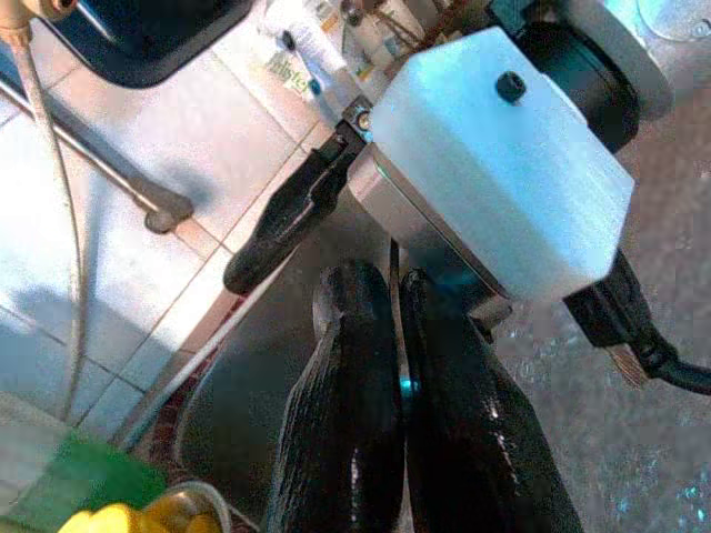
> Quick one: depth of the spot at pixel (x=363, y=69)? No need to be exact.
~63 centimeters
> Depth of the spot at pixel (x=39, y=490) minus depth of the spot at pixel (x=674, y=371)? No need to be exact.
~14 centimeters
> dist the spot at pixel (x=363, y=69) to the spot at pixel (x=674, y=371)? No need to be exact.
~59 centimeters
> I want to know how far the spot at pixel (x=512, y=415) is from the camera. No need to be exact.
~6 centimeters
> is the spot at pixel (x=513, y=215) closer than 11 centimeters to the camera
yes
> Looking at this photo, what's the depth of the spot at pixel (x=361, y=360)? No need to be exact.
~7 centimeters
